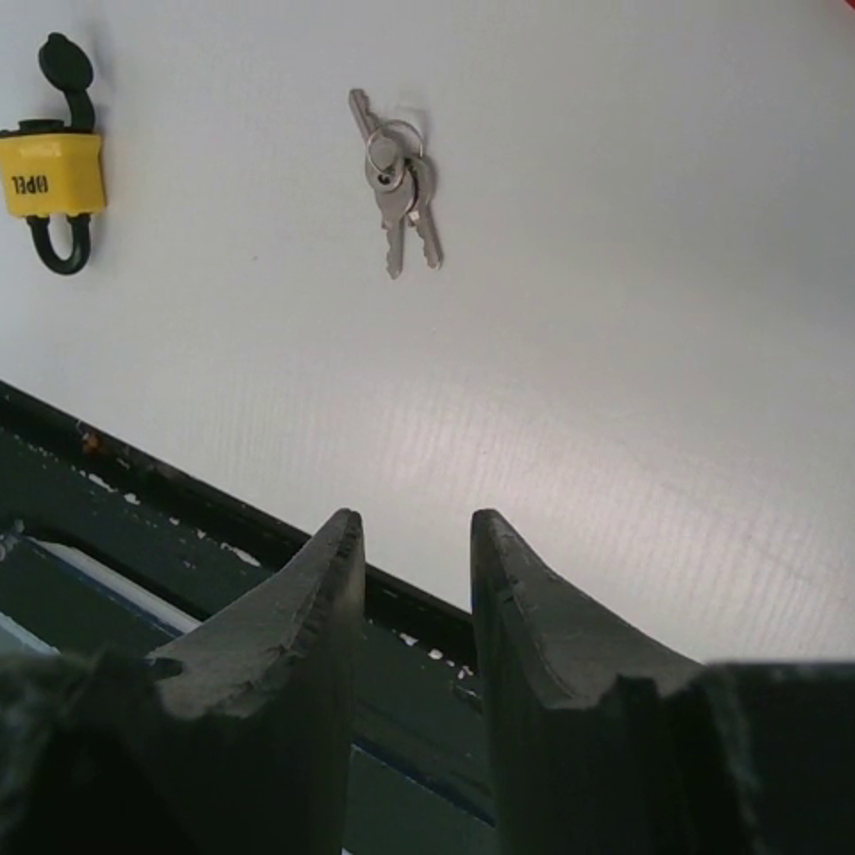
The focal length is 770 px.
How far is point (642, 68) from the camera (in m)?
0.226
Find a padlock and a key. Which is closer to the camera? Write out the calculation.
Padlock: pixel (47, 152), depth ≈ 33.0 cm
Key: pixel (419, 168), depth ≈ 26.8 cm
Compare the depths: 26.8 < 33.0
Answer: key
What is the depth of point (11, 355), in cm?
41.5
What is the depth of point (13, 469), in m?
0.430
